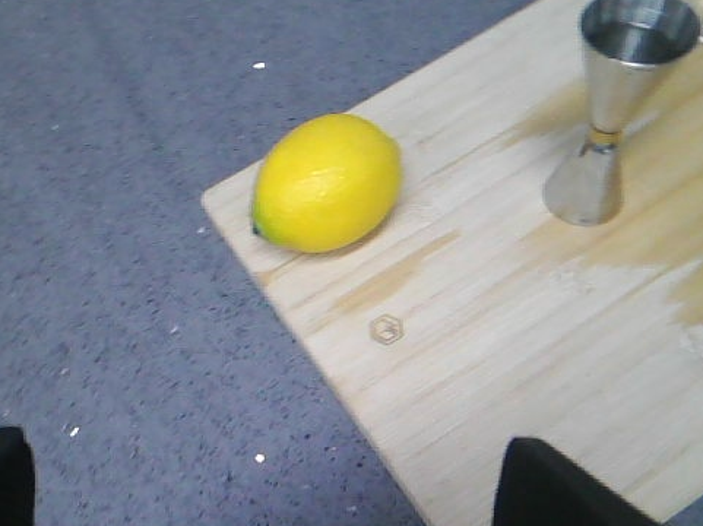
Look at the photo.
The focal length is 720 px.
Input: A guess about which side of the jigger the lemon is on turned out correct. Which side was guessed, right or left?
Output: left
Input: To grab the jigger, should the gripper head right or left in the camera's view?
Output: right
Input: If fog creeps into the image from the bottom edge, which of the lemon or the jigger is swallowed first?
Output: the lemon
